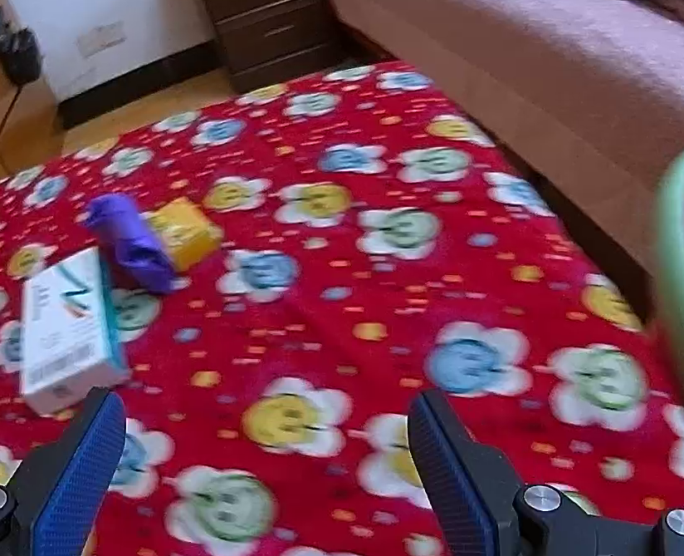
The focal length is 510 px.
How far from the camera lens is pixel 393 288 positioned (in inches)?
9.06

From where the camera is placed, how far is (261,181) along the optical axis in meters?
0.306

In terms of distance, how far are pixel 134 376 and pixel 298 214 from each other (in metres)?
0.121

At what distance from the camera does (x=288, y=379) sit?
0.672ft

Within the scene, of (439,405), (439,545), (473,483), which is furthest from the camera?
(439,545)

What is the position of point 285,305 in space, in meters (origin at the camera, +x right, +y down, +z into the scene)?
(-0.025, 0.013, 0.233)

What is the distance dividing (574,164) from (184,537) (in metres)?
0.826

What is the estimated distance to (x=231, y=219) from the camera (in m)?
0.286

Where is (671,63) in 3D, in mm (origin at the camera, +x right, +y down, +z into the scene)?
(472, -286, 562)

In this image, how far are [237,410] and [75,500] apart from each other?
12.0cm

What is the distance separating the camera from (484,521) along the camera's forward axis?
0.244 ft

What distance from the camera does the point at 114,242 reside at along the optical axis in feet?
0.807

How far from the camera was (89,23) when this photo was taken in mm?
1543

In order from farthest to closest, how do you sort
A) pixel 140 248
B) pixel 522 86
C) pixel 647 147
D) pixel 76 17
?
1. pixel 76 17
2. pixel 522 86
3. pixel 647 147
4. pixel 140 248

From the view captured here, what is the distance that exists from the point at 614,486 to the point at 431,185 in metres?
0.178

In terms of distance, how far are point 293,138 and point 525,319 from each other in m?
0.203

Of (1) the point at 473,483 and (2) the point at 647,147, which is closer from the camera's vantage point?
(1) the point at 473,483

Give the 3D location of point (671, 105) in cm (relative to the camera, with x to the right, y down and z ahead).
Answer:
(44.0, -21.5, 54.3)

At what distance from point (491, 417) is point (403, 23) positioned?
3.909 feet

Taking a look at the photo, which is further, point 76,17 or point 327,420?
point 76,17

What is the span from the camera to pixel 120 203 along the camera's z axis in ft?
0.859

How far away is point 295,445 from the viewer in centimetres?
18.2
